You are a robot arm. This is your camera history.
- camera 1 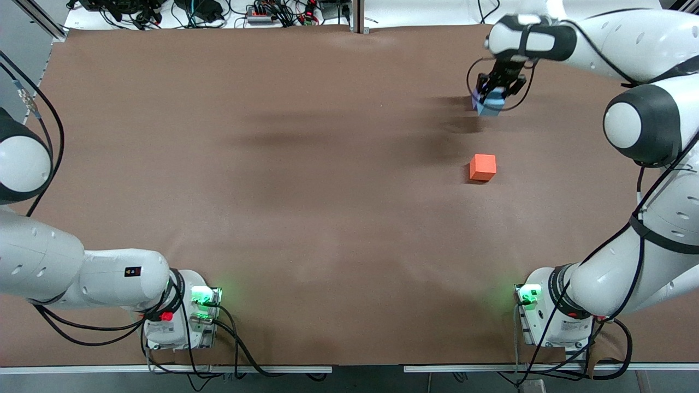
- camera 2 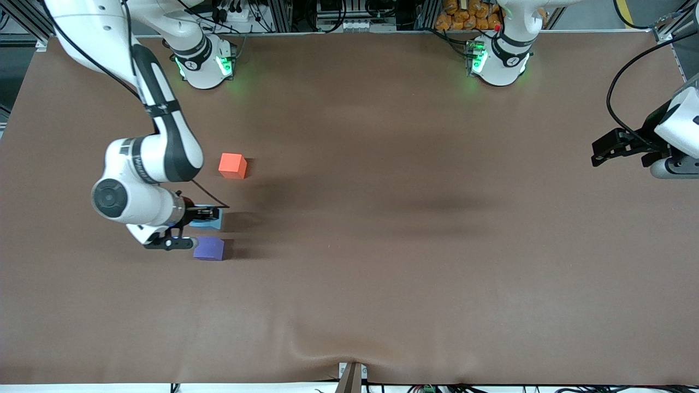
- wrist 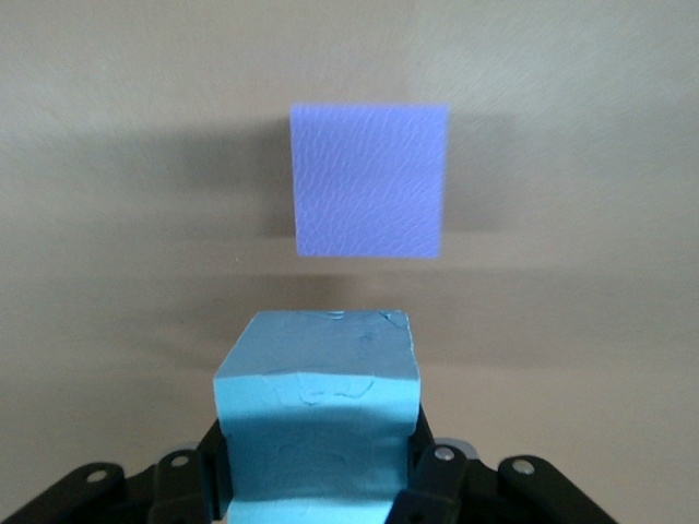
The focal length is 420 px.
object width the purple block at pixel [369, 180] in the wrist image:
6 centimetres
